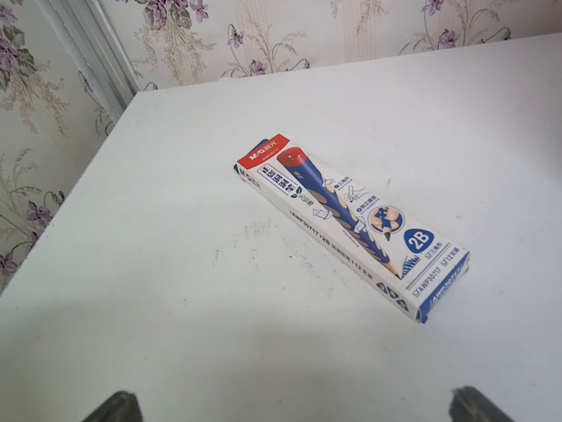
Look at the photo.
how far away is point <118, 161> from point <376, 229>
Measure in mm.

279 millimeters

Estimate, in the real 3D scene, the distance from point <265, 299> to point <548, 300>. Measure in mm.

160 millimeters

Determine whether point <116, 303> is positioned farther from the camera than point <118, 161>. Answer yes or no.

No

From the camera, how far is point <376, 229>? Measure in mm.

205 millimeters

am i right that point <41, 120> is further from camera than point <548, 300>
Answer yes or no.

Yes

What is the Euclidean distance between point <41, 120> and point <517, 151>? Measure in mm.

460 millimeters

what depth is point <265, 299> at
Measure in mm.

208 millimeters

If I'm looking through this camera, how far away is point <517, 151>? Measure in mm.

239 millimeters

